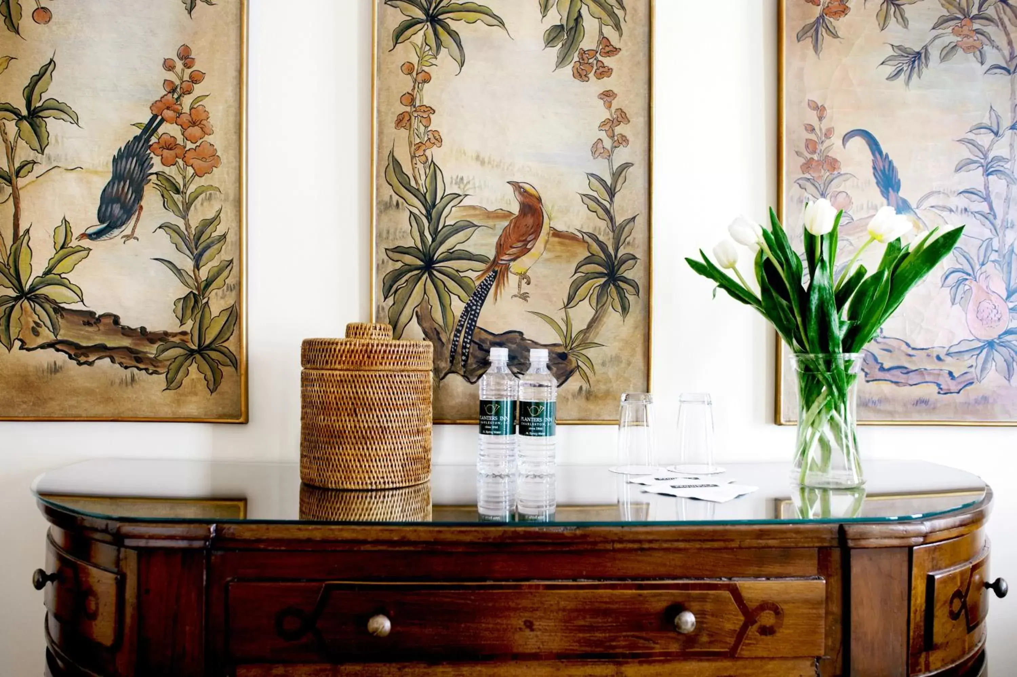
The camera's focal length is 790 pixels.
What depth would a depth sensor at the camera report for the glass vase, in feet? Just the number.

4.1

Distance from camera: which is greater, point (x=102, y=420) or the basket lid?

point (x=102, y=420)

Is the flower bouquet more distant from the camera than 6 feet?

no

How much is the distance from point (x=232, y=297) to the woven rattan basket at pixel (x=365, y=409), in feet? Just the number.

1.4

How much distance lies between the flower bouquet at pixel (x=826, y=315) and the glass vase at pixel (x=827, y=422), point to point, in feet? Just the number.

0.5

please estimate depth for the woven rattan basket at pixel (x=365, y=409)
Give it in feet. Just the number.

4.0

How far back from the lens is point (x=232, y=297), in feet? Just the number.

4.8

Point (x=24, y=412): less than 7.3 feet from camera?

yes

